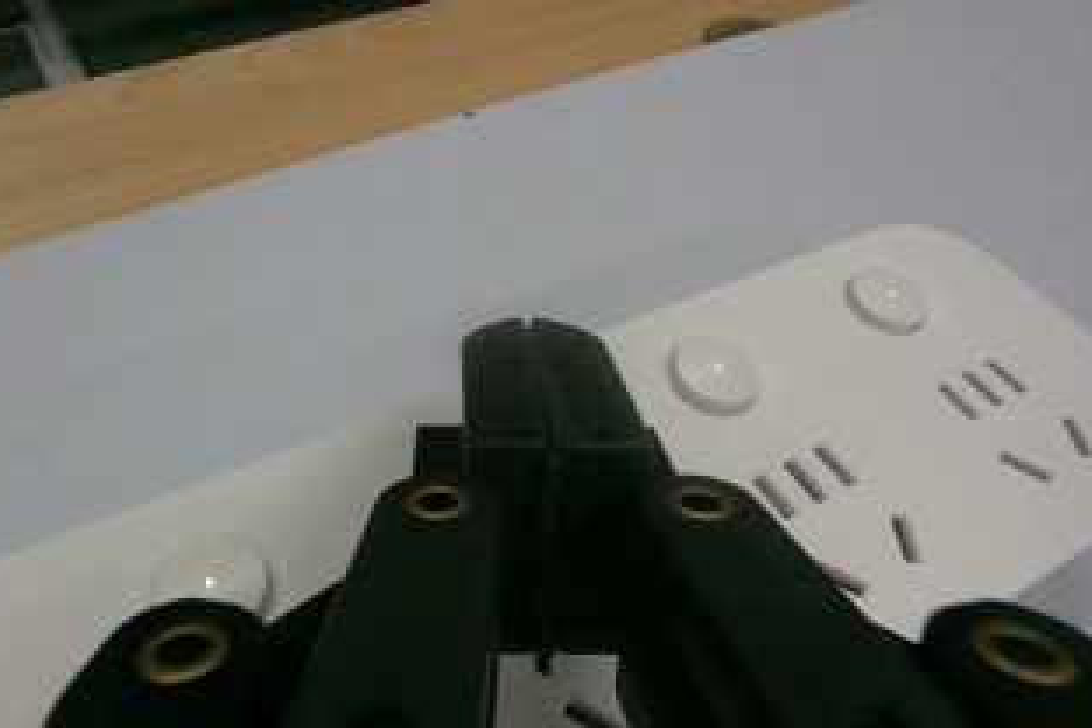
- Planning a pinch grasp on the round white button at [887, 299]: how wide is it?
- 1.6 cm.
